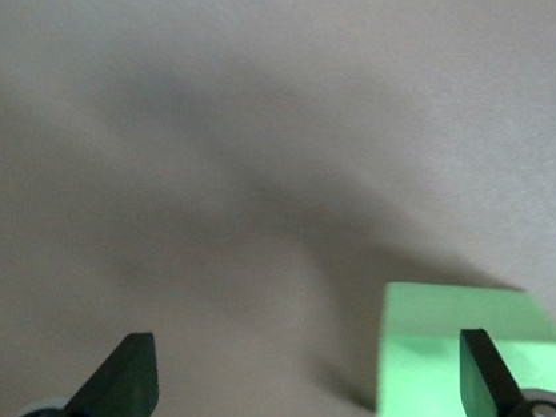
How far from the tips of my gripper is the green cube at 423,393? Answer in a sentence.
The green cube at 423,393 lies roughly 4.0 cm from the fingertips.

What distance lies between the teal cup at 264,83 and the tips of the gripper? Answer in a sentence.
I can't spot any teal cup.

